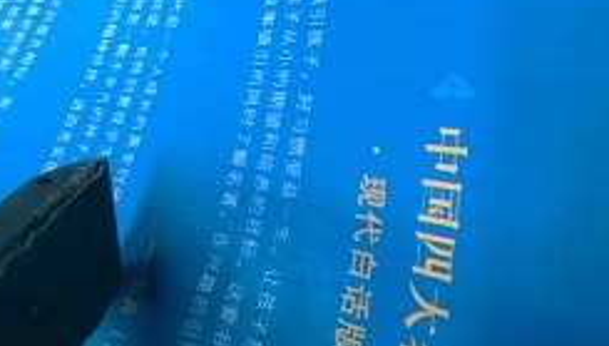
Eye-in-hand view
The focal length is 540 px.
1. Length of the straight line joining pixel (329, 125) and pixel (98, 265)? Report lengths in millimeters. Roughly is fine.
44 mm.
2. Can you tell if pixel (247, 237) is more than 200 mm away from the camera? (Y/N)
N.
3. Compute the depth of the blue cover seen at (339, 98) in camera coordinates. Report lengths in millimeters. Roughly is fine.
96 mm.
